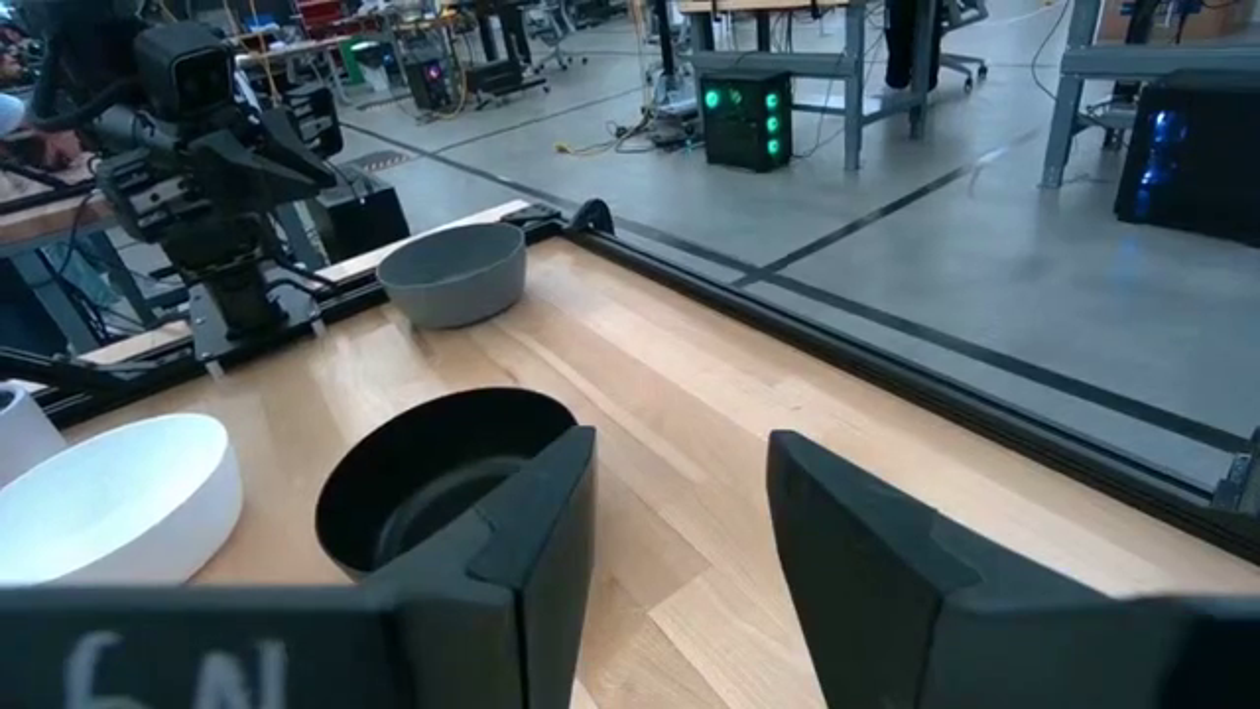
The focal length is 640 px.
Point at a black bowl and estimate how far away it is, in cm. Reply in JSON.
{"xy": [440, 455], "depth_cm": 44.2}
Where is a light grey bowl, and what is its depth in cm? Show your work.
Position in the image: (479, 288)
Edges: (388, 294), (525, 260)
Size in the image = √((525 - 388)² + (294 - 260)²) = 141 px
Real size ≈ 14.2 cm
Depth = focal length × real size / size in the image = 640 × 14.2 / 141 = 64.5 cm
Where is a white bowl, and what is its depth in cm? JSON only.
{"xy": [121, 513], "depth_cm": 46.6}
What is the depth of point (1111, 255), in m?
2.294
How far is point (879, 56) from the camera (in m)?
4.110
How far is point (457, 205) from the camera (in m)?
3.761
